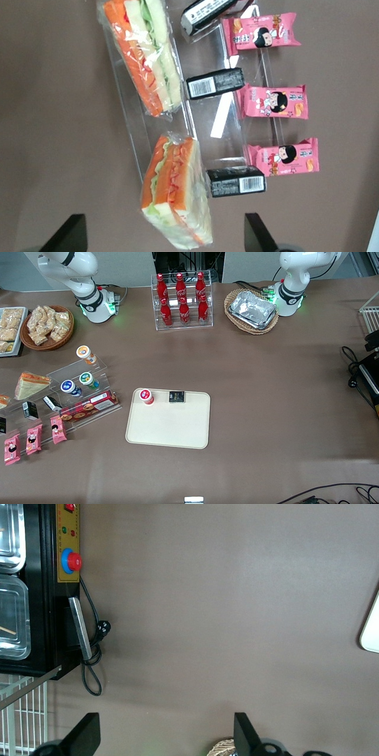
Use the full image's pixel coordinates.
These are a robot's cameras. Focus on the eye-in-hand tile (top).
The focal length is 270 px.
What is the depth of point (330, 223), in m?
0.528
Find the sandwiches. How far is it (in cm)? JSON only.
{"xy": [175, 190], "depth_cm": 24.8}
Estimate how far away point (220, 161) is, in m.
0.498
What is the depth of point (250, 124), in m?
0.497
